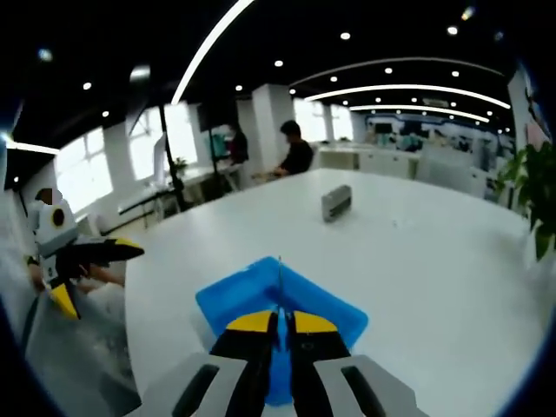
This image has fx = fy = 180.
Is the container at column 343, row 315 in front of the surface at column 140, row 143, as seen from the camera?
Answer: Yes.
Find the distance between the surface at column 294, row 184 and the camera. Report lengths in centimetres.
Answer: 86
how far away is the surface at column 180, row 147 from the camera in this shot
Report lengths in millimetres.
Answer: 3420
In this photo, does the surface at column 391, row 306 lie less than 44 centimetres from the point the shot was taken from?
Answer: Yes.
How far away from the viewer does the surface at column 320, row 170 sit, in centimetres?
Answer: 113
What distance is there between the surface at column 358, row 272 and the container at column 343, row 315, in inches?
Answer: 5
